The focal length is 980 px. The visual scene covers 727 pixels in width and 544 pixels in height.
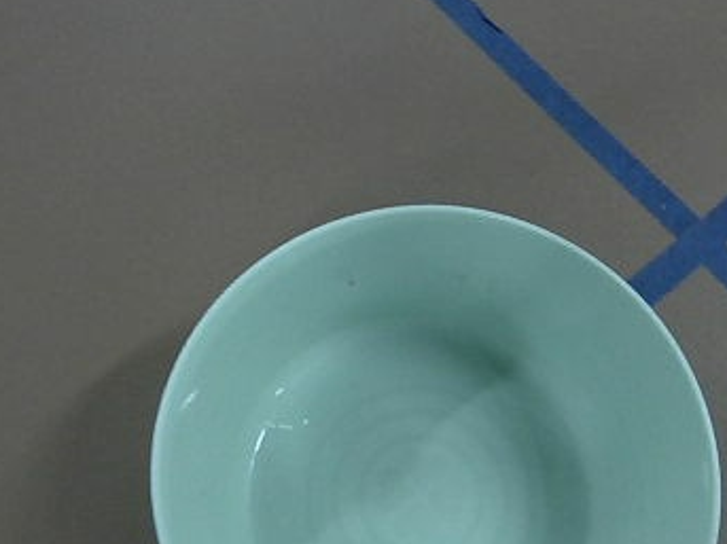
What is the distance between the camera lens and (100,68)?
295 mm

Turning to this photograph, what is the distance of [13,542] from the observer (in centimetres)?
23.8

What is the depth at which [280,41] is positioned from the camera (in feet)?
0.99

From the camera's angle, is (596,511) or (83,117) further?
(83,117)

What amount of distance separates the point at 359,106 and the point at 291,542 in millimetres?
129

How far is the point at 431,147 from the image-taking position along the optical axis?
0.945 ft

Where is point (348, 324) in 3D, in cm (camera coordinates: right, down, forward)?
(-0.4, 1.4, 25.1)

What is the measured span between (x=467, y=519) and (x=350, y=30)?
153mm

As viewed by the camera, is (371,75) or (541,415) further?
(371,75)

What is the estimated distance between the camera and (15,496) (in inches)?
9.57

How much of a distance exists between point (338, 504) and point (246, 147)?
0.11 m

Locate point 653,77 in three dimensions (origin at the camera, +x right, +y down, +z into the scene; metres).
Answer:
(0.089, -0.060, 0.301)

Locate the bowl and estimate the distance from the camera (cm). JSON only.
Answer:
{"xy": [227, 432], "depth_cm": 23.4}

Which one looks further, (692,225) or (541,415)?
(692,225)

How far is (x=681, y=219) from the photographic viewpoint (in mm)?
281

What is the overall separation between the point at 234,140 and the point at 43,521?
0.385 ft

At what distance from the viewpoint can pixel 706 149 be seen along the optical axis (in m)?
0.29

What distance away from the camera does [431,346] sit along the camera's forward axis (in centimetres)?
25.5
